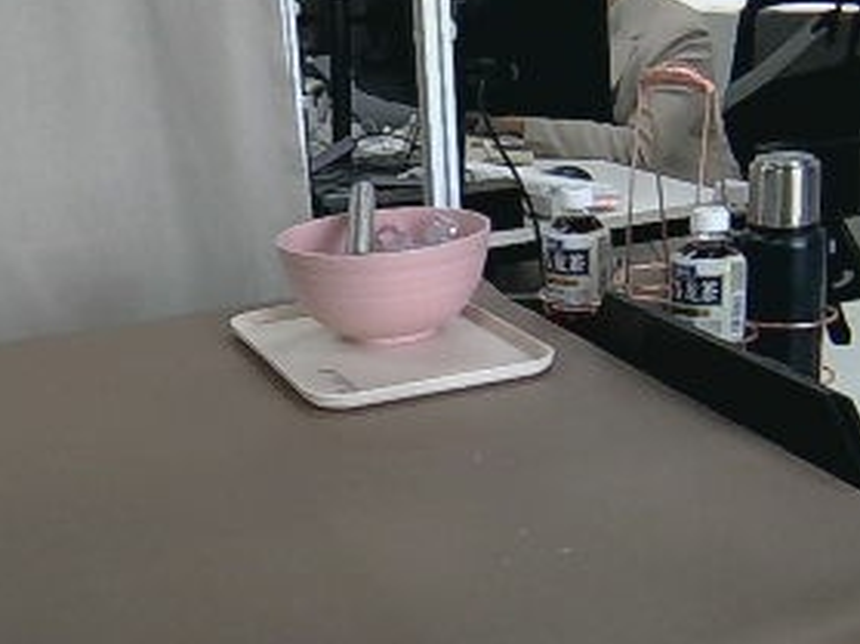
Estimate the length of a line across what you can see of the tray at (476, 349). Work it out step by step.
Actual size ≈ 26.0 cm
Edge pixels: (263, 357), (553, 357)
Size in pixels = 553 - 263 = 290 px
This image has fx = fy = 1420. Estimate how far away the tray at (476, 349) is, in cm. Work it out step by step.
Depth = focal length × actual size / size in pixels = 1420 × 26.0 / 290 = 127.3 cm
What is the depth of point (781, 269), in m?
1.19
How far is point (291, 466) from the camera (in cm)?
103.1
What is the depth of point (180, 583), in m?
0.86
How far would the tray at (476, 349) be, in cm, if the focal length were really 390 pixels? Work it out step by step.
Depth = focal length × actual size / size in pixels = 390 × 26.0 / 290 = 35.0 cm
